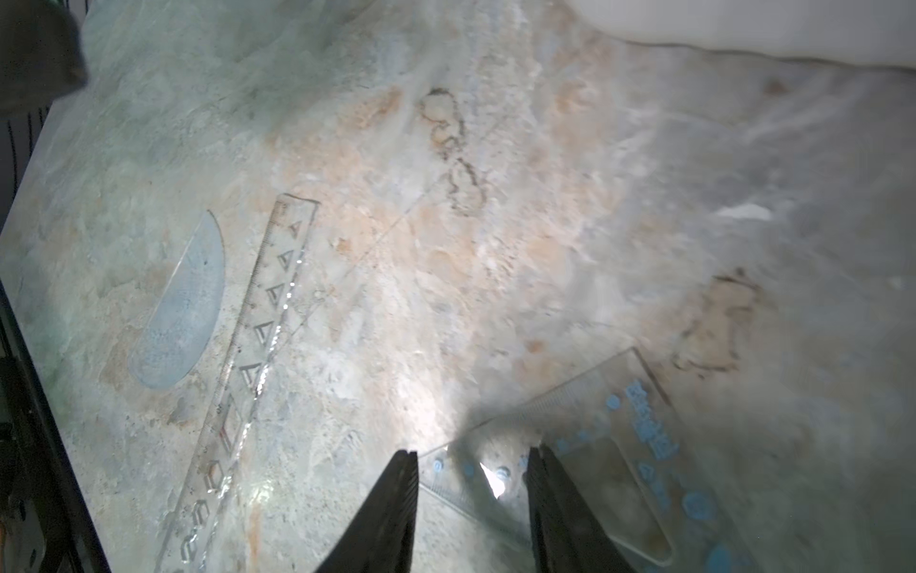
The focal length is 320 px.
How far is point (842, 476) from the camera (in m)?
0.07
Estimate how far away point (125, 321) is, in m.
0.21
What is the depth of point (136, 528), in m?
0.18
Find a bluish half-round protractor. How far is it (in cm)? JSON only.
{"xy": [178, 308], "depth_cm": 19.0}
